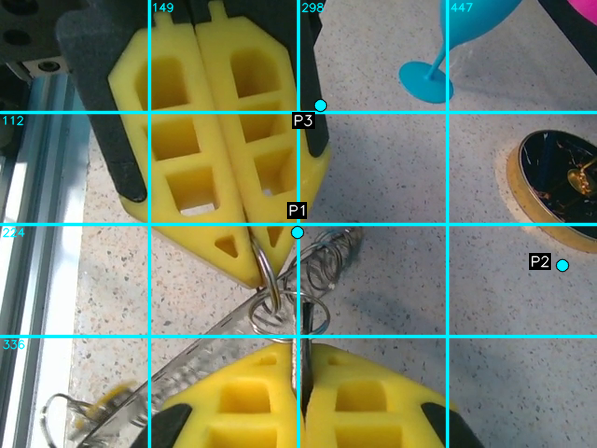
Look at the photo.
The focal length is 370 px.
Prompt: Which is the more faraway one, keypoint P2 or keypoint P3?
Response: keypoint P2

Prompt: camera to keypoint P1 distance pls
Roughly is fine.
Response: 10 cm

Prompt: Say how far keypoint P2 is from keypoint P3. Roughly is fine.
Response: 38 cm

